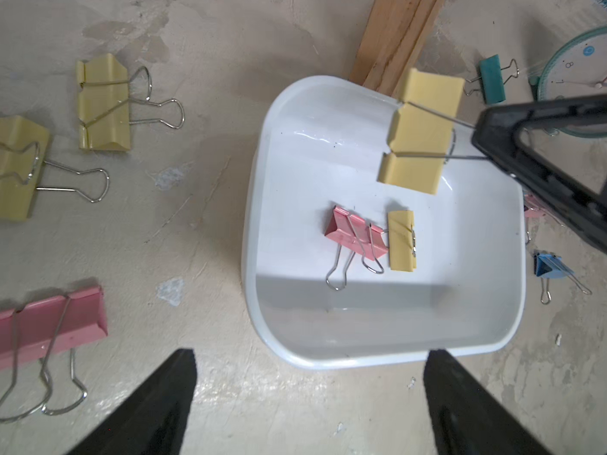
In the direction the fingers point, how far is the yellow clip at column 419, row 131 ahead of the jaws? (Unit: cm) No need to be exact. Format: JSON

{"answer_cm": 7}

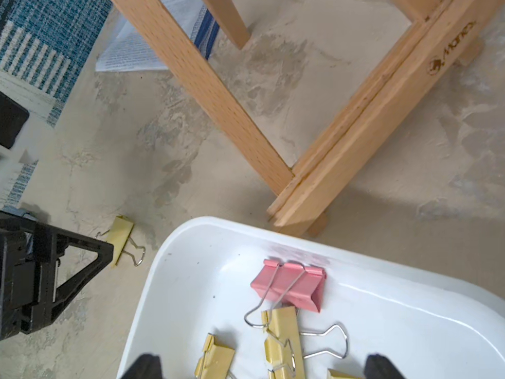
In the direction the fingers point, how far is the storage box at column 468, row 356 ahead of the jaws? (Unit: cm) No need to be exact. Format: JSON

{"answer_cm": 7}

